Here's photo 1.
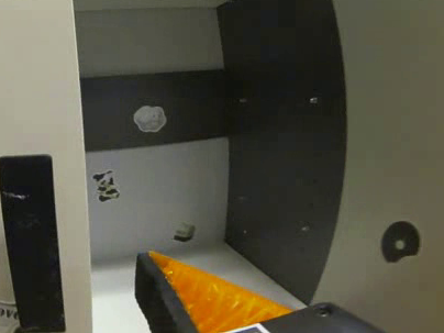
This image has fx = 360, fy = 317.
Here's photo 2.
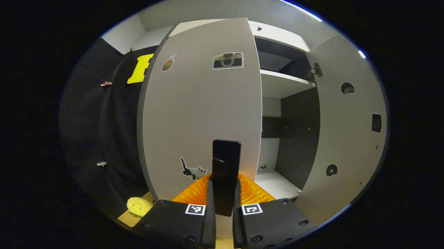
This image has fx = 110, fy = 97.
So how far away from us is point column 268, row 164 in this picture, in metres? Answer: 0.55
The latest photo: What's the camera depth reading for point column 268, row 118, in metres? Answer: 0.54
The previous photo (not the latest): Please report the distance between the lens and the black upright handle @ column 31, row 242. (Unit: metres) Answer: 0.18
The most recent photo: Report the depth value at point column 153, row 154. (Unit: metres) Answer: 0.22
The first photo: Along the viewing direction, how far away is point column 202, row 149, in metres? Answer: 0.59
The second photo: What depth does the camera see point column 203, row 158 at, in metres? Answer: 0.18
